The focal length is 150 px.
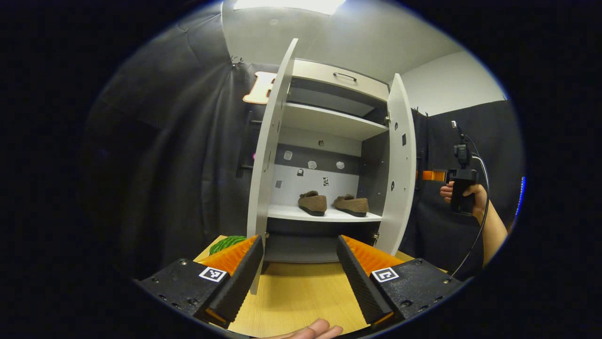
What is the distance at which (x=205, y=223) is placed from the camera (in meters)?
0.70

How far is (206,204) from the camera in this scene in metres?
0.71

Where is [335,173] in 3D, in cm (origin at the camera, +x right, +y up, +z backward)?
(18.6, -0.9, -79.6)

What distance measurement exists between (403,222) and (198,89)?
3.454 feet

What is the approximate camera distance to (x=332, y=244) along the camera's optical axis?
0.59 m

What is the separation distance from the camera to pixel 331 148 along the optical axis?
31.19 inches

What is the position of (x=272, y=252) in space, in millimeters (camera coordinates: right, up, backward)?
(-104, -337, -479)

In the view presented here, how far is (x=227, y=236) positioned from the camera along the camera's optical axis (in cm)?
81.0

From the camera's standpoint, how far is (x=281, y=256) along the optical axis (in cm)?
45.9

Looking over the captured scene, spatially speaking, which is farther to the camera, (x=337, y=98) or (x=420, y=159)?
(x=420, y=159)

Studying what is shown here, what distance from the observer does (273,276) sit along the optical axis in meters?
0.45

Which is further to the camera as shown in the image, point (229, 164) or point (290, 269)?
point (229, 164)

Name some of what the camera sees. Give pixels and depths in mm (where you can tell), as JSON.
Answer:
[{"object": "white shoe cabinet", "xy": [329, 123], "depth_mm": 646}, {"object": "light wooden table", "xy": [301, 292]}]

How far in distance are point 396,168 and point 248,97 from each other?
0.91 meters

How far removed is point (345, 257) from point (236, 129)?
880 mm

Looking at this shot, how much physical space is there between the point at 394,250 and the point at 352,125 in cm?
60.0

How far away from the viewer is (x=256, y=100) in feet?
2.62

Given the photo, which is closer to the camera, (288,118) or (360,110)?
(288,118)
